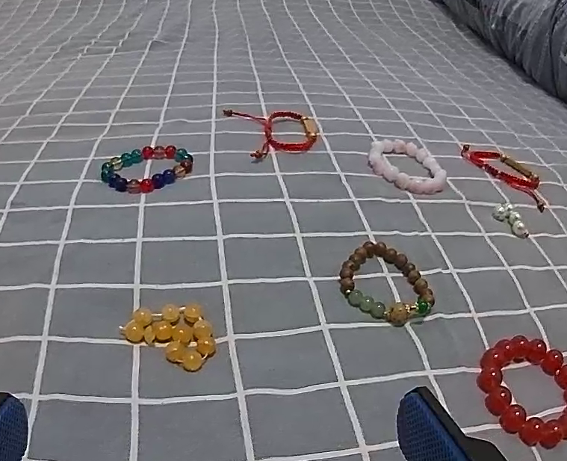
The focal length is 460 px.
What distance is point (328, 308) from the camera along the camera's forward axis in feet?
0.82

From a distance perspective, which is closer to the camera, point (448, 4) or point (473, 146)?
point (473, 146)

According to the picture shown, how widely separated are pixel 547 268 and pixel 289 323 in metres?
0.21

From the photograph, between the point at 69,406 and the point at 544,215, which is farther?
the point at 544,215

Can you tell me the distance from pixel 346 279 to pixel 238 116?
233 mm

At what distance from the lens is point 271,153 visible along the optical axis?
0.38 meters

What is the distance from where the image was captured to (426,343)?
23.9 cm

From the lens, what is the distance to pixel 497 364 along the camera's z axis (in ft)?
0.75

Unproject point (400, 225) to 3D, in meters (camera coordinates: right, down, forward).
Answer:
(0.083, -0.005, 0.317)

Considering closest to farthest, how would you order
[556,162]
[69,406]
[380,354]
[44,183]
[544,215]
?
[69,406]
[380,354]
[44,183]
[544,215]
[556,162]

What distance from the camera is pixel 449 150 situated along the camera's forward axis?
0.43 meters

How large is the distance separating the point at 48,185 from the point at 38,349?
0.15 metres

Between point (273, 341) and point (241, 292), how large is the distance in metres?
0.04

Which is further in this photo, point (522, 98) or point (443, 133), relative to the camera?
point (522, 98)

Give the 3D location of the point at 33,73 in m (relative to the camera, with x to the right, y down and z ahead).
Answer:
(-0.328, -0.222, 0.532)

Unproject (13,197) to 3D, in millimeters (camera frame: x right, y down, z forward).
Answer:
(-197, -28, 296)

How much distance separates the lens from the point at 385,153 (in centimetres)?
40.4

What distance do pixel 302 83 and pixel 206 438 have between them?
1.487ft

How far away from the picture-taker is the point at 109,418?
18.2cm

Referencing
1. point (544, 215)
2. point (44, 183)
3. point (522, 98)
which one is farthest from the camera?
point (522, 98)

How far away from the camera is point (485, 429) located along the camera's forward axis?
0.20 meters

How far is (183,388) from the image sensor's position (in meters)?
0.20

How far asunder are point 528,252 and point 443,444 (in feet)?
0.91
